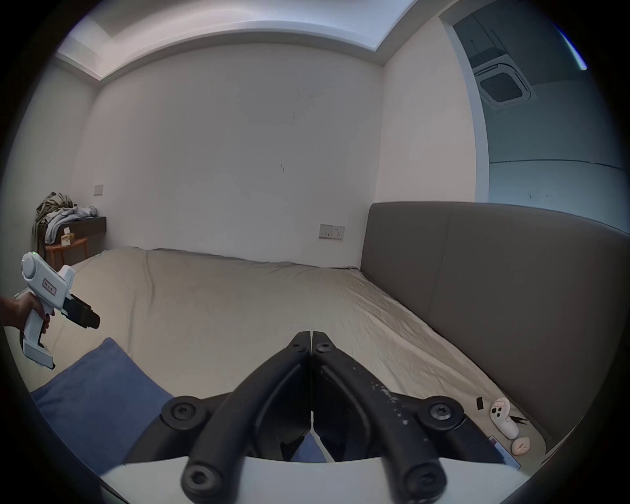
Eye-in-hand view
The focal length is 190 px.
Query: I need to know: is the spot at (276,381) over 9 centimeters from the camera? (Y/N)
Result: N.
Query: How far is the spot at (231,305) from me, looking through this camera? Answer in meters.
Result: 0.636 meters.
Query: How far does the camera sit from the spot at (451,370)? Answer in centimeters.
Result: 37.2 centimeters.
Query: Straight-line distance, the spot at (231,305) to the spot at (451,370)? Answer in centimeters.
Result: 77.5 centimeters.
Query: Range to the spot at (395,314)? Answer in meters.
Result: 0.729 meters.
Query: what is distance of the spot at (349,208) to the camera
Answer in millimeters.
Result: 1273 millimeters.
